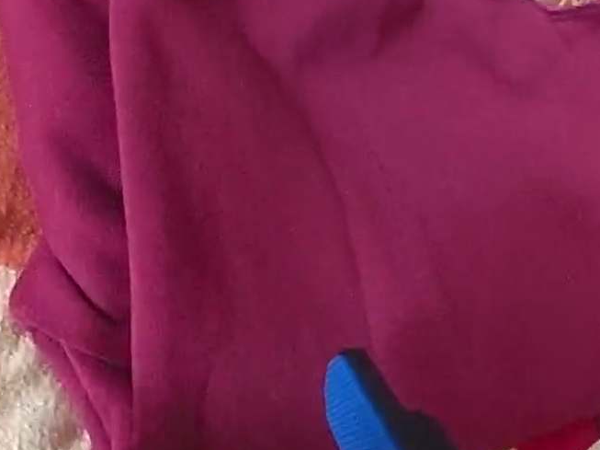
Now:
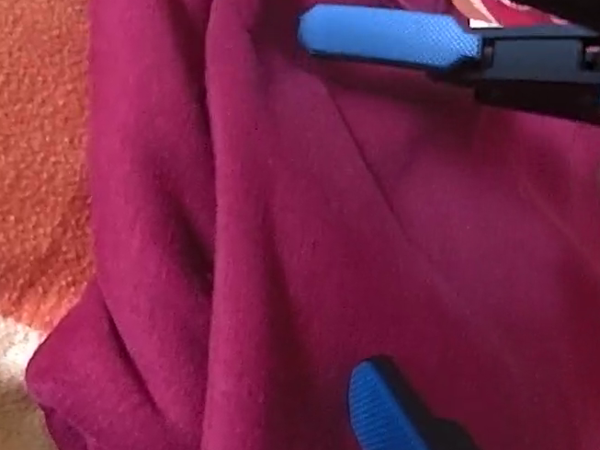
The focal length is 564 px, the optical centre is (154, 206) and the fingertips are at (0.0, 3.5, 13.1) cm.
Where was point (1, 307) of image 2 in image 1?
out of view
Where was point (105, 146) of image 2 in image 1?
[27, 132]
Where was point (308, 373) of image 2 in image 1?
[217, 261]
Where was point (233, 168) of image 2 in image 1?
[131, 118]
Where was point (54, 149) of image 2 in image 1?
out of view
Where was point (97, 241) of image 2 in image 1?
[36, 201]
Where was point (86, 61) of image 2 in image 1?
[5, 65]
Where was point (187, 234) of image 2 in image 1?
[96, 182]
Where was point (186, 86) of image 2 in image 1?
[83, 66]
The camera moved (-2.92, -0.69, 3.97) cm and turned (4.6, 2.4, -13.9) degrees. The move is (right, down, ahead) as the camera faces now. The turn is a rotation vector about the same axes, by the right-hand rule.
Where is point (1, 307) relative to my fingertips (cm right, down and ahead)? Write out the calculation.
Same point in image 1: out of view, so can't triangulate
Estimated depth ≈ 11.7 cm
Right of the camera ≈ -3.3 cm
Down from the camera ≈ 2.2 cm
From the fingertips = (right, down, depth) − fingertips = (-3.3, 2.2, 11.7) − (0.0, 3.5, 13.1) = (-3.3, -1.3, -1.4) cm
Between the fingers? maybe
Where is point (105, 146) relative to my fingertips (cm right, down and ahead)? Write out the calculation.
Same point in image 1: (27, 132)
Lens distortion: small
Corrected for the turn = (27, 132) rotated by (-4.6, -2.4, 13.9) degrees = (20, 146)
Parallax in x = 20 − 105 = -85 px
Pixels from centre = 20 − 154 = -134 px
Depth = (focal length × move right − pixels from centre × move ahead) ÷ parallax = (564 × (-2.92) − (-134) × 3.97) ÷ (-85) = (-1646.88 − (-531.98)) ÷ (-85) = -1114.9 ÷ (-85) = 13.1 cm
Right of the camera = (x − centre x) × depth ÷ focal length = (105 − 154) × 13.1 ÷ 564 = -1.1 cm
Down from the camera = (y − centre y) × depth ÷ focal length = (146 − 206) × 13.1 ÷ 564 = -1.4 cm
From the fingertips = (right, down, depth) − fingertips = (-1.1, -1.4, 13.1) − (0.0, 3.5, 13.1) = (-1.1, -4.9, 0.0) cm
Between the fingers? no
